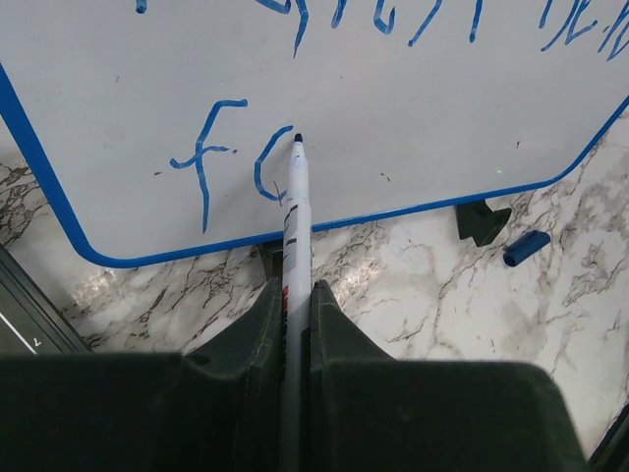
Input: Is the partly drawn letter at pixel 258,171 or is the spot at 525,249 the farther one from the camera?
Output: spot at 525,249
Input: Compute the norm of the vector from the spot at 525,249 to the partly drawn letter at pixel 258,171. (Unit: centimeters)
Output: 22.1
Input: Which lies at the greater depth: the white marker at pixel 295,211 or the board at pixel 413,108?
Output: board
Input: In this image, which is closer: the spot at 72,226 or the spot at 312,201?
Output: spot at 72,226
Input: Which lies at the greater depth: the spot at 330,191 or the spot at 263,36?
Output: spot at 330,191
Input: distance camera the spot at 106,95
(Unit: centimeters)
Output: 11.7
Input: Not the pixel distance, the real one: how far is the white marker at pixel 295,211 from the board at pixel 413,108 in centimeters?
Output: 7.5
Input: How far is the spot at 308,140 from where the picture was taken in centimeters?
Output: 15.9
